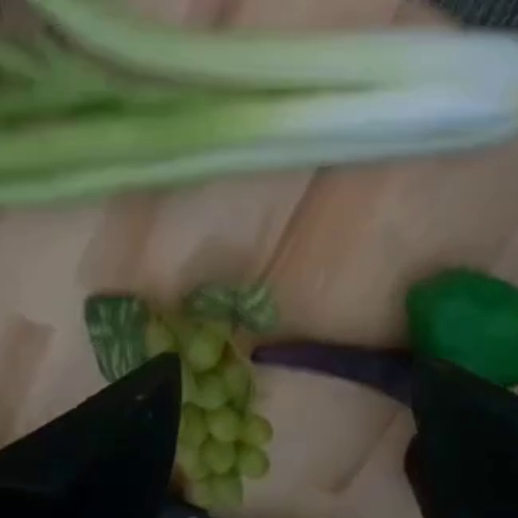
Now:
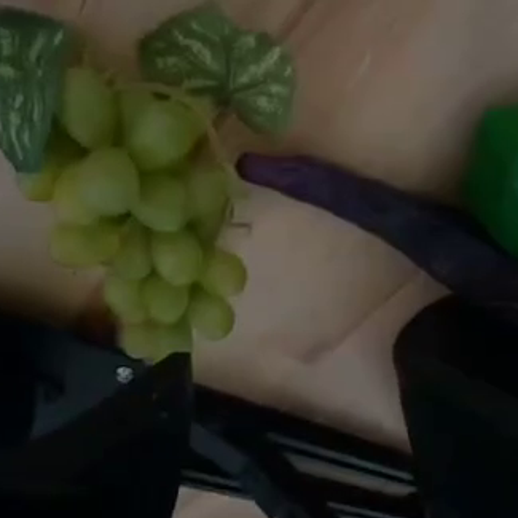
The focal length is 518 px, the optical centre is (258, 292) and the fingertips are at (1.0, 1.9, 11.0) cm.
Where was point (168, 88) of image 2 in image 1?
[200, 317]
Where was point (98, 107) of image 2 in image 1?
[165, 345]
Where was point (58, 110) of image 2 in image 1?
[143, 351]
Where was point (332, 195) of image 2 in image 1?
[319, 361]
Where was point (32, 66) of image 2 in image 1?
[122, 326]
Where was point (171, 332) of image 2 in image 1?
[225, 478]
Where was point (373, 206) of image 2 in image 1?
[350, 363]
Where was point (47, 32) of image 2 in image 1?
[126, 302]
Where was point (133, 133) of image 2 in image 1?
[187, 352]
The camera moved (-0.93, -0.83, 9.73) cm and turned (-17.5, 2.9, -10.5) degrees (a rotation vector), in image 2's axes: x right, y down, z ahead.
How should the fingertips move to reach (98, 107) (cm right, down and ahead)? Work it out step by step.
Match in image 1: (165, 345)
Lens distortion: small
Without the rotation = (165, 345) rotated by (17.5, -2.9, 10.5) degrees = (142, 165)
Shift in y = 165 - 107 = 58 px
Pixels from centre = 165 - 292 = -127 px
Depth = (focal length · move down - pixels from centre · move ahead) / shift = (518 · (-0.83) - (-127) · 9.73) / 58 = (-429.94 - (-1235.71)) / 58 = 805.77 / 58 = 13.9 cm
Right of the camera = (x - centre x) · depth / focal length = (98 - 258) · 13.9 / 518 = -4.3 cm
Down from the camera = (y - centre y) · depth / focal length = (107 - 292) · 13.9 / 518 = -5.0 cm
Offset = (right, down, depth) - fingertips = (-4.3, -5.0, 13.9) - (1.0, 1.9, 11.0) = (-5.3, -6.9, 2.9) cm
Between the fingers? no
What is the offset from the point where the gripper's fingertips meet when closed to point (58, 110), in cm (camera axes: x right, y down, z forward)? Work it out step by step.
Match in image 1: (143, 351)
Lens distortion: small
Without the rotation = (143, 351) rotated by (17.5, -2.9, 10.5) degrees = (118, 166)
Shift in x = 118 - 58 = 60 px
Pixels from centre = 118 - 258 = -140 px
Depth = (focal length · move right - pixels from centre · move ahead) / shift = (518 · (-0.93) - (-140) · 9.73) / 60 = (-481.74 - (-1362.2)) / 60 = 880.46 / 60 = 14.7 cm
Right of the camera = (x - centre x) · depth / focal length = (58 - 258) · 14.7 / 518 = -5.7 cm
Down from the camera = (y - centre y) · depth / focal length = (110 - 292) · 14.7 / 518 = -5.2 cm
Offset = (right, down, depth) - fingertips = (-5.7, -5.2, 14.7) - (1.0, 1.9, 11.0) = (-6.7, -7.1, 3.7) cm
Between the fingers? no
